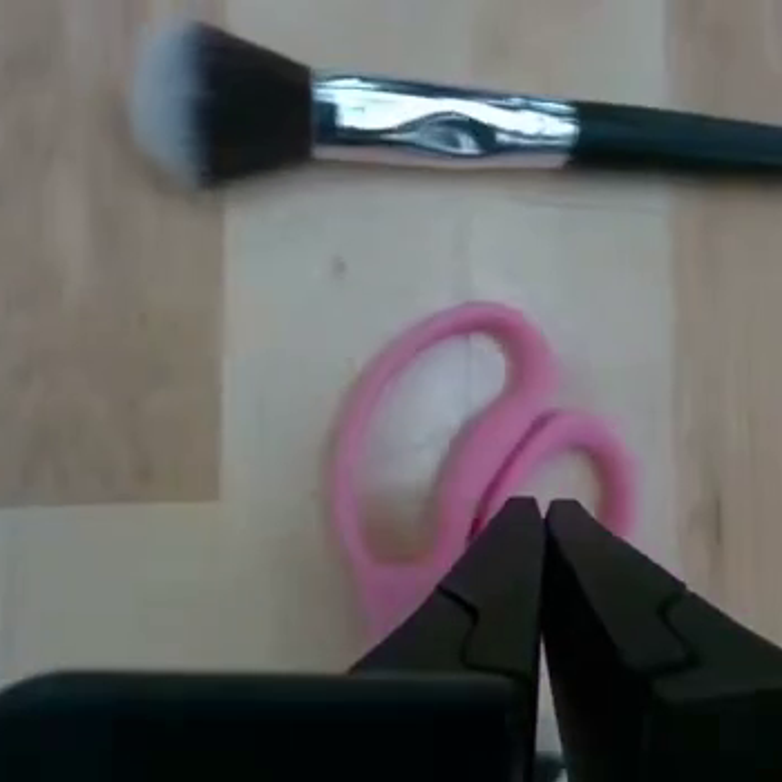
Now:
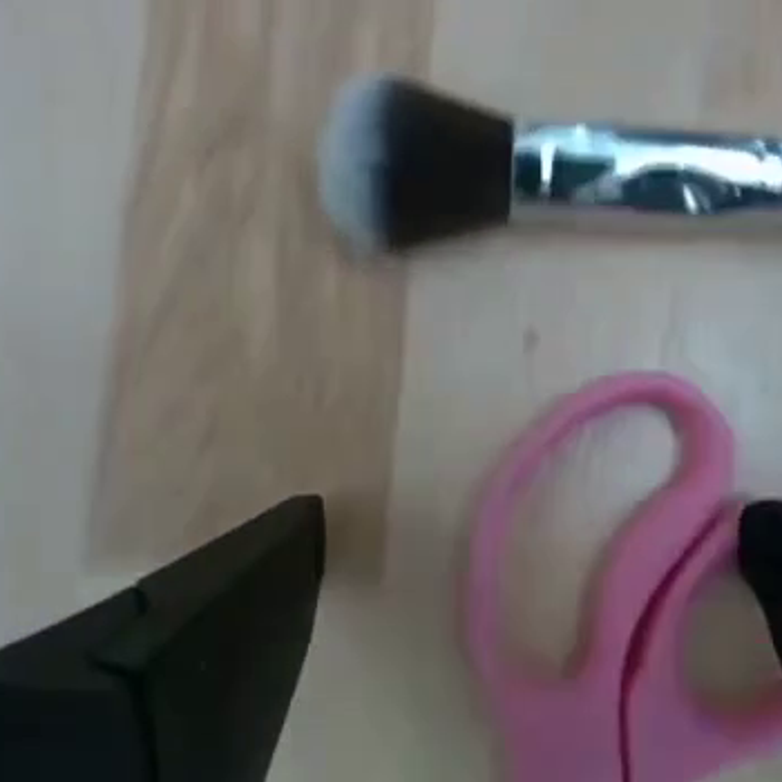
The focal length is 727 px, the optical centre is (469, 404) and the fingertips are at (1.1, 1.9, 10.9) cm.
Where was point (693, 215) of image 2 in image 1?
[468, 157]
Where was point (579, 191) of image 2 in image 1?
[374, 134]
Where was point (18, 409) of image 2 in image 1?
out of view
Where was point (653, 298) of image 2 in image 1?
[440, 227]
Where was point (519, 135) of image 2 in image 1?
[316, 83]
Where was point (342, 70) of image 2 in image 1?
[140, 15]
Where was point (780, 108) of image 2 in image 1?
[530, 73]
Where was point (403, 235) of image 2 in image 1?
[221, 169]
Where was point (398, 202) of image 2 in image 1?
[217, 137]
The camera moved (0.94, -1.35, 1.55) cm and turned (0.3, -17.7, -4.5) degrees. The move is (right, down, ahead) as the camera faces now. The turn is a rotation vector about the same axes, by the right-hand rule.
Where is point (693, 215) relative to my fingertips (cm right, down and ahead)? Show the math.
Match in image 1: (468, 157)
Lens distortion: small
With the camera's turn undone = (468, 157) rotated by (-0.3, 17.7, 4.5) degrees = (720, 158)
Shift in y = 158 - 215 = -57 px
Pixels from centre = 158 - 404 = -246 px
Depth = (focal length * move down - pixels from centre * move ahead) / shift = (727 * (-1.35) - (-246) * 1.55) / (-57) = (-981.45 - (-381.3)) / (-57) = -600.15 / (-57) = 10.5 cm
Right of the camera = (x - centre x) * depth / focal length = (693 - 469) * 10.5 / 727 = 3.2 cm
Down from the camera = (y - centre y) * depth / focal length = (215 - 404) * 10.5 / 727 = -2.7 cm
Offset = (right, down, depth) - fingertips = (3.2, -2.7, 10.5) - (1.1, 1.9, 10.9) = (2.1, -4.6, -0.4) cm
Between the fingers? no
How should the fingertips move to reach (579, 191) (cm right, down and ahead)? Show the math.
Match in image 1: (374, 134)
Lens distortion: small
With the camera's turn undone = (374, 134) rotated by (-0.3, 17.7, 4.5) degrees = (622, 137)
Shift in y = 137 - 191 = -54 px
Pixels from centre = 137 - 404 = -267 px
Depth = (focal length * move down - pixels from centre * move ahead) / shift = (727 * (-1.35) - (-267) * 1.55) / (-54) = (-981.45 - (-413.85)) / (-54) = -567.6 / (-54) = 10.5 cm
Right of the camera = (x - centre x) * depth / focal length = (579 - 469) * 10.5 / 727 = 1.6 cm
Down from the camera = (y - centre y) * depth / focal length = (191 - 404) * 10.5 / 727 = -3.1 cm
Offset = (right, down, depth) - fingertips = (1.6, -3.1, 10.5) - (1.1, 1.9, 10.9) = (0.5, -5.0, -0.4) cm
Between the fingers? no
